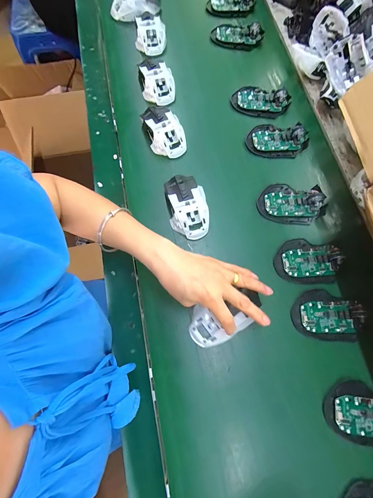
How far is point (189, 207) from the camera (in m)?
0.391
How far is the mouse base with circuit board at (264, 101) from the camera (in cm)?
48.9
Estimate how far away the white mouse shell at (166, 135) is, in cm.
45.5
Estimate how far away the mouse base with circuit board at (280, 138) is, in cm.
46.2
